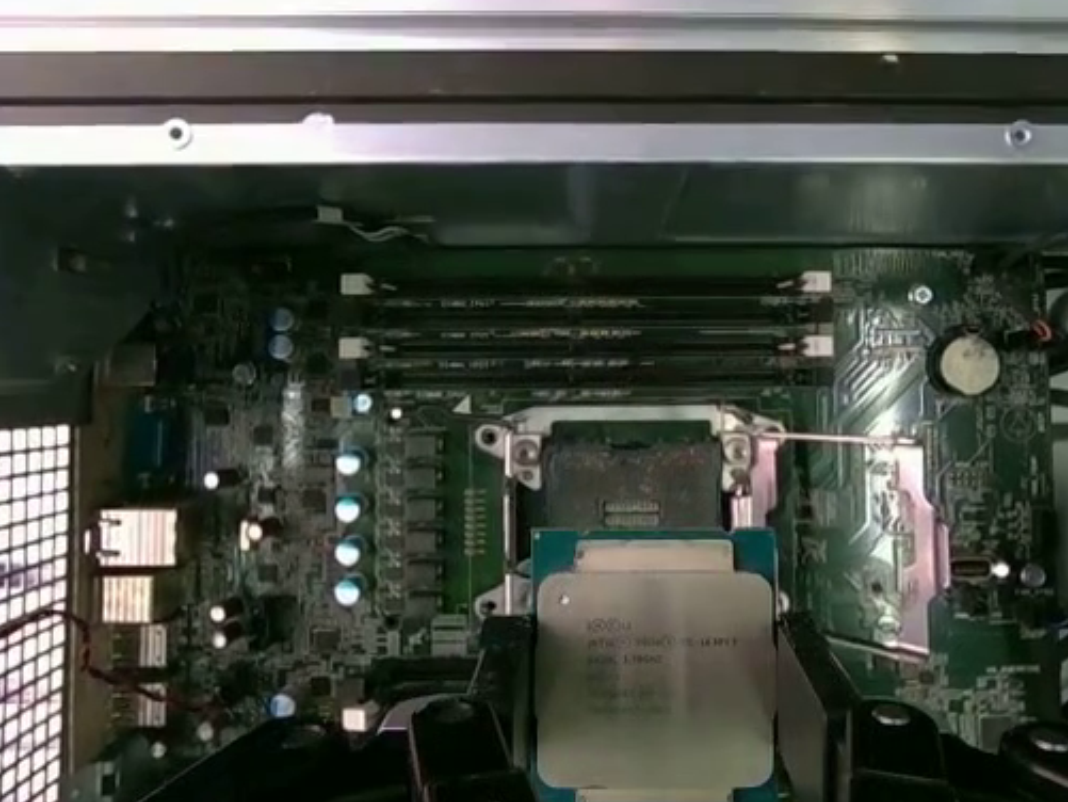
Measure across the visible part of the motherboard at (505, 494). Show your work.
Real size ≈ 30.2 cm
Opposite edges: (127, 498), (1051, 490)
Apparent size = √((1051 − 127)² + (498 − 490)²) = 924 px
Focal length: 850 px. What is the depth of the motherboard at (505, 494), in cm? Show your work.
Distance = focal length × real size / apparent size = 850 × 30.2 / 924 = 27.8 cm
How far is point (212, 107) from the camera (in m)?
0.14
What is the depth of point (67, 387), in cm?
23.8
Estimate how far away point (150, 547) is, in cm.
24.8
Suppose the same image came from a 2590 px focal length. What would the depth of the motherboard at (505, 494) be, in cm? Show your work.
Distance = focal length × real size / apparent size = 2590 × 30.2 / 924 = 84.7 cm
